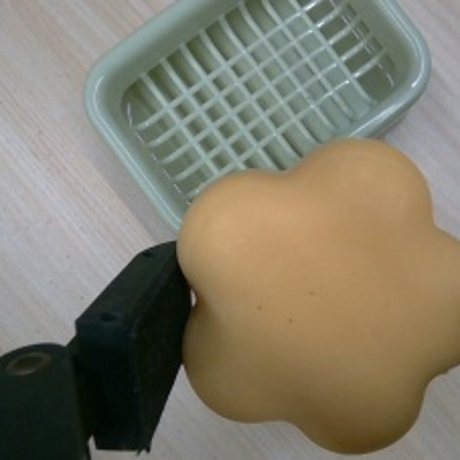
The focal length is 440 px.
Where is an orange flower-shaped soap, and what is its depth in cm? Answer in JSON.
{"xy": [343, 292], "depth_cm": 7.7}
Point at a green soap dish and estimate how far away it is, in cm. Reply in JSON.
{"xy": [246, 80], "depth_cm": 18.5}
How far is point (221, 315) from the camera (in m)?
0.079
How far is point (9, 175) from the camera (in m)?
0.195
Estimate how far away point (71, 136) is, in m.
0.197
